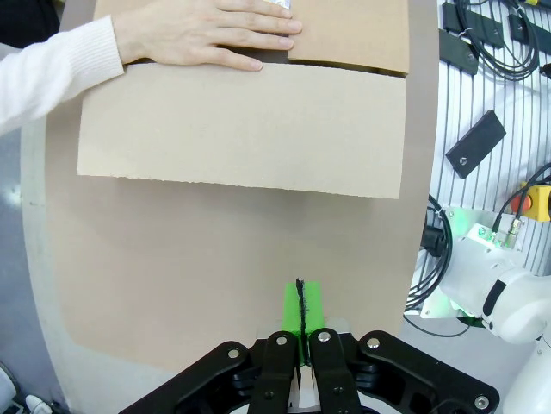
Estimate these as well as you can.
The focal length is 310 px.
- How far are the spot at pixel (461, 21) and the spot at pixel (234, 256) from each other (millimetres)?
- My estimate is 608 mm.
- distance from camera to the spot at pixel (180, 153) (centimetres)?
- Around 28.9 cm.
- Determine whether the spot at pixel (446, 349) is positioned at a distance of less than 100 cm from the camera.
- yes
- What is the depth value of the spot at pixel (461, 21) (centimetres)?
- About 45.3 cm.
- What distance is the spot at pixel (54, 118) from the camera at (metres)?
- It's about 0.400 m away.
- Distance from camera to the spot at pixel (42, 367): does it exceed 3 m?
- no
